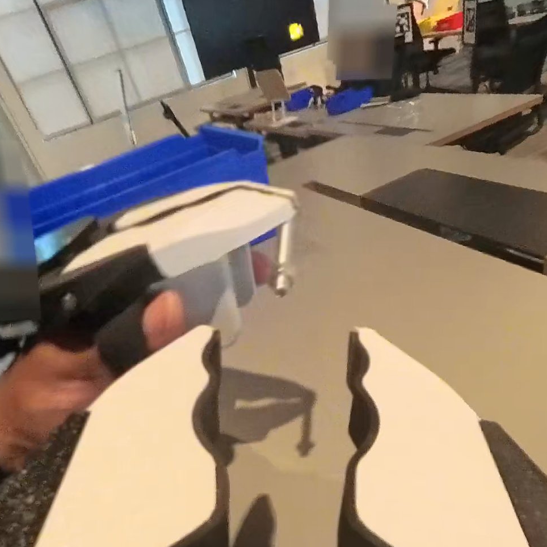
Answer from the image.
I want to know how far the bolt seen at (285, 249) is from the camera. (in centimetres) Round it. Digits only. 18
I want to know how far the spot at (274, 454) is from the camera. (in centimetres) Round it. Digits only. 24
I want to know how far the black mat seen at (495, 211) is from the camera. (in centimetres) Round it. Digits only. 44
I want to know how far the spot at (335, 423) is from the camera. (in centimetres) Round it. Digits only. 25
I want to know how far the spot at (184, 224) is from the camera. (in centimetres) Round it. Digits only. 18
